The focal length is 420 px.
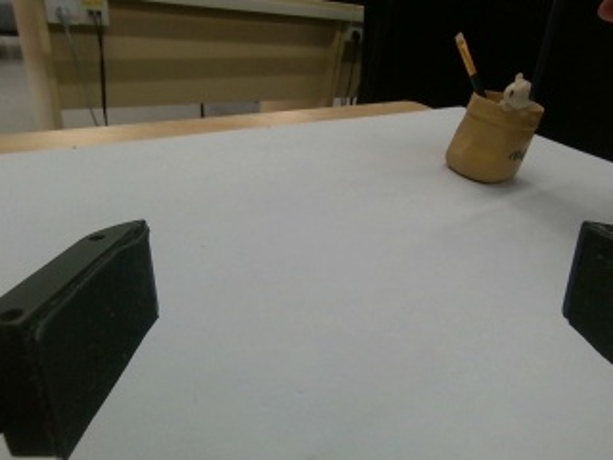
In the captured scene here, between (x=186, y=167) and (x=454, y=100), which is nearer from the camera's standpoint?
(x=186, y=167)

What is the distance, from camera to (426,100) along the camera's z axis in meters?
1.454

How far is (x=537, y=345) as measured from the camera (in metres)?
0.230

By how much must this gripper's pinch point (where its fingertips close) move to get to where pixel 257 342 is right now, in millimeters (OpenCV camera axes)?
(-36, 53, 95)

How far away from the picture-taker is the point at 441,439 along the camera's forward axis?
0.571ft

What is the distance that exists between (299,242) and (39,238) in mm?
159

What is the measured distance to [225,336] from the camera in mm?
206

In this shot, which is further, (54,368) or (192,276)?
(192,276)

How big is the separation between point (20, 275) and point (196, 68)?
153.2 cm

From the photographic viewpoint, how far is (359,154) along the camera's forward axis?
443 mm

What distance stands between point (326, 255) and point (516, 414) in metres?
0.139

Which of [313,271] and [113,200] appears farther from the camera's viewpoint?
[113,200]

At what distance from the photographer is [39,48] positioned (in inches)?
52.38

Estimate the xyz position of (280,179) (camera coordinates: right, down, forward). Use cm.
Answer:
(-2.2, -4.4, 36.5)

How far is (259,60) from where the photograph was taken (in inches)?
68.03

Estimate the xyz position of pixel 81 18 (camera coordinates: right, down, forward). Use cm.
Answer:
(-69.8, -65.8, 129.7)

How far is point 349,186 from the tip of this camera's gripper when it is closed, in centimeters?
26.5

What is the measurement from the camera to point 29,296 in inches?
2.44

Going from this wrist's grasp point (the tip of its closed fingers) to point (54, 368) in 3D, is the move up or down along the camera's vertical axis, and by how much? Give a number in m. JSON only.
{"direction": "down", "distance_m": 0.018}

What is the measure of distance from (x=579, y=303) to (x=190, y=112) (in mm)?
2674

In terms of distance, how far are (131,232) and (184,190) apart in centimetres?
24.9

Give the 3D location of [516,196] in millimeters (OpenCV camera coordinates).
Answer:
(210, -34, 409)

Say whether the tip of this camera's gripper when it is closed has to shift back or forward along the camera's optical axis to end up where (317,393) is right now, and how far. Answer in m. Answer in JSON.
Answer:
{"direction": "forward", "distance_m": 0.074}

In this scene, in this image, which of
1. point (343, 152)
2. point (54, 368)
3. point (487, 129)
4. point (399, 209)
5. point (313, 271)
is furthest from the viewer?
point (343, 152)

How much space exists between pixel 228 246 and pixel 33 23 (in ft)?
4.801

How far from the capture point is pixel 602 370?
0.220 meters

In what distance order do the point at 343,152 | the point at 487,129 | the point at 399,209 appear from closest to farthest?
the point at 399,209 → the point at 487,129 → the point at 343,152
